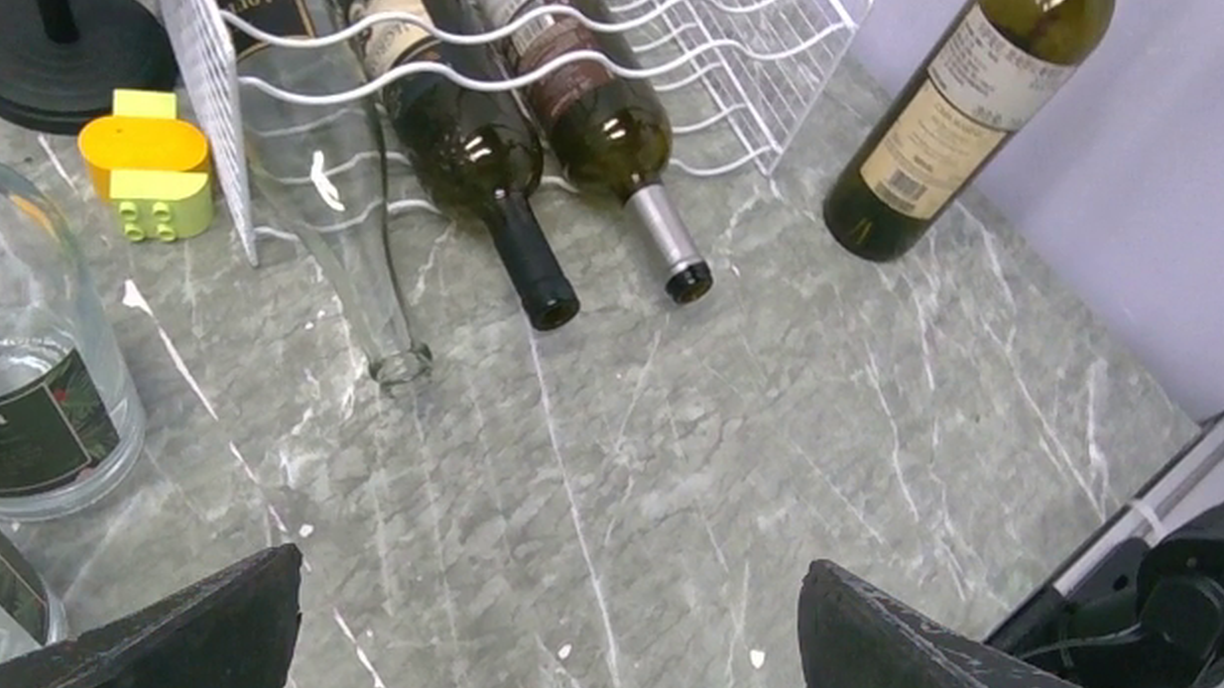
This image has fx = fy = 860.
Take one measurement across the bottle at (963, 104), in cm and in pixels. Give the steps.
Physical span: about 6.7 cm
Edges: (921, 67), (1004, 141)
Span in the image = sqrt((1004 - 921)^2 + (141 - 67)^2) = 111 px
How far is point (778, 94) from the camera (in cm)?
67.4
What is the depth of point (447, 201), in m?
0.489
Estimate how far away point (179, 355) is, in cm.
44.8
